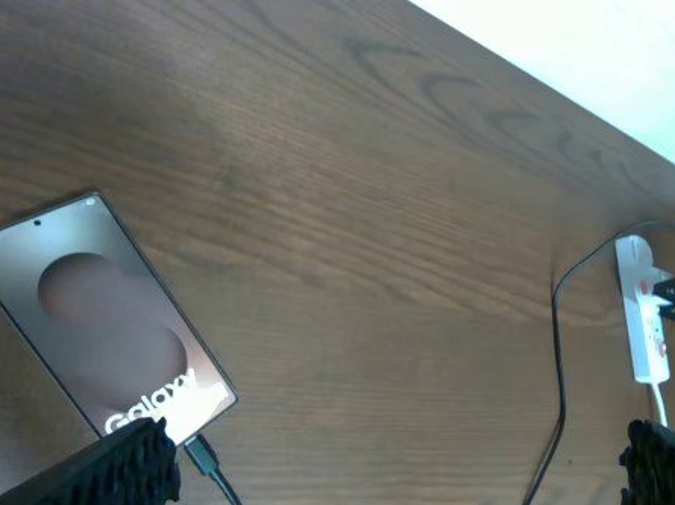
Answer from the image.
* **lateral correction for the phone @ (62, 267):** Left.
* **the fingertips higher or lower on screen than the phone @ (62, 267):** Lower.
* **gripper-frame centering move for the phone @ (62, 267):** Left 0.205 meters, down 0.051 meters.
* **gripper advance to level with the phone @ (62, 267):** 0.189 meters.
